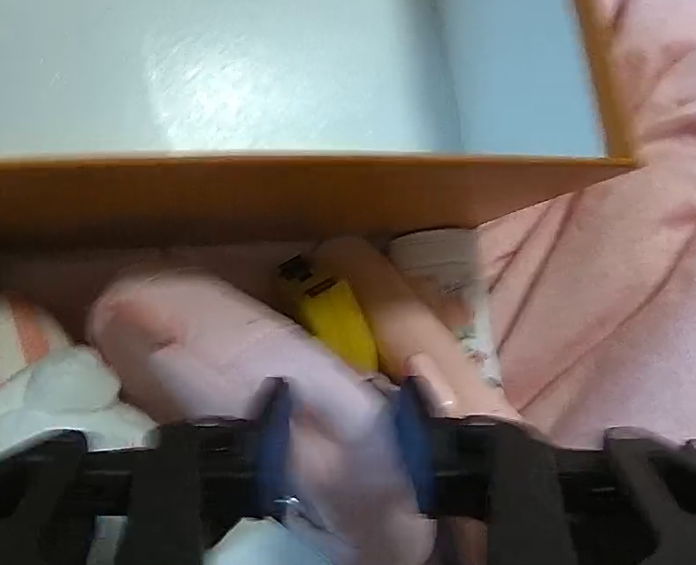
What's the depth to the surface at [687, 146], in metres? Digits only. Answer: 0.304
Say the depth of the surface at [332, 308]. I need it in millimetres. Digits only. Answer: 248
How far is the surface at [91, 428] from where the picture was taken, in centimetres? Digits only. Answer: 17.1
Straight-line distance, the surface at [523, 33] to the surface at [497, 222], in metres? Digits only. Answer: 0.098
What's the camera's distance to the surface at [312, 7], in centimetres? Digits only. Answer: 30.4
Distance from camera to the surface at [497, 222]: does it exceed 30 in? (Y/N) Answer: N
